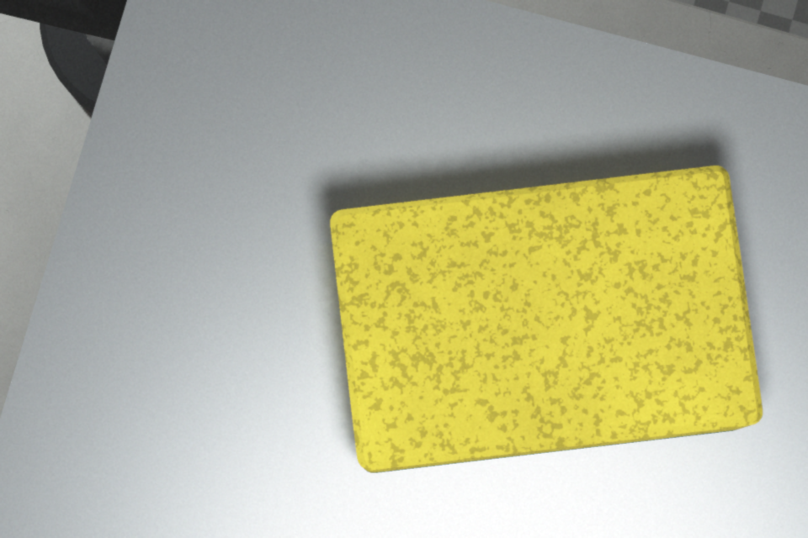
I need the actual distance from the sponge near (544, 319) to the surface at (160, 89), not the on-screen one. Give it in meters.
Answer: I get 0.135 metres.
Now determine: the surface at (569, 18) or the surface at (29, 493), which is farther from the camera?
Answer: The surface at (569, 18) sits farther back.
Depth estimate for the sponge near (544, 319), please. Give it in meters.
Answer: Depth: 0.508 metres.
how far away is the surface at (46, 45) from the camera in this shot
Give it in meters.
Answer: Roughly 1.045 metres.
